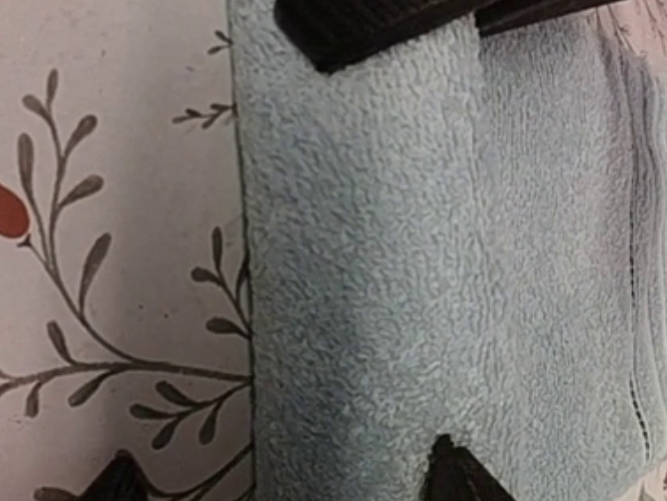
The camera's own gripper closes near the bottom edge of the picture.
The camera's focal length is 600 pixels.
### What's the along-axis gap between the gripper tips and the blue towel at [552, 229]?
0.078 metres

### right shift needed to reach the blue towel at [552, 229]? (yes/no)
yes

